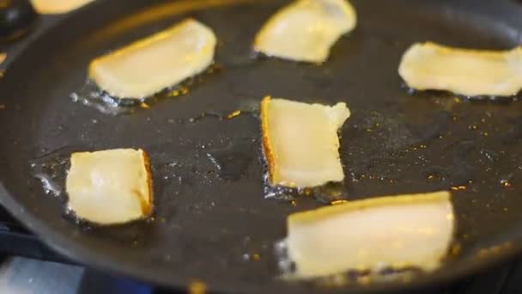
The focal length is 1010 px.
The bacon slice at (372, 235) appears at a camera distance of 374 millimetres.
The camera is separated from the spot at pixel (385, 113) by 453 millimetres.
The spot at pixel (29, 67) appears at a camera distance of 468 millimetres.
